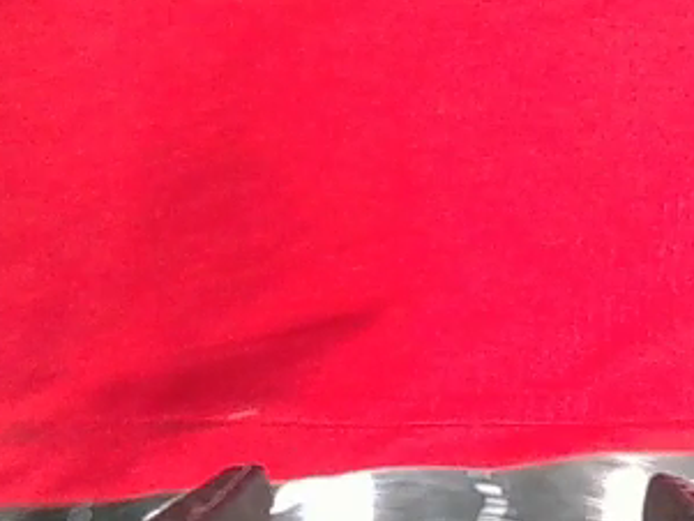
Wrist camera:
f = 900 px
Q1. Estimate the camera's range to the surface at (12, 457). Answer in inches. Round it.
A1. 9 inches

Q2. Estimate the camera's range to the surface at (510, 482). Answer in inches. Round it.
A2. 10 inches

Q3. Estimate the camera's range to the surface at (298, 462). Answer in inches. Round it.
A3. 9 inches

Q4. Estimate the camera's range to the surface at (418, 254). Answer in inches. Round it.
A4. 9 inches

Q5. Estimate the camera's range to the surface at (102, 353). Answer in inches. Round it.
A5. 9 inches

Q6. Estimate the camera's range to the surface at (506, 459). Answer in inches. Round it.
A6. 10 inches

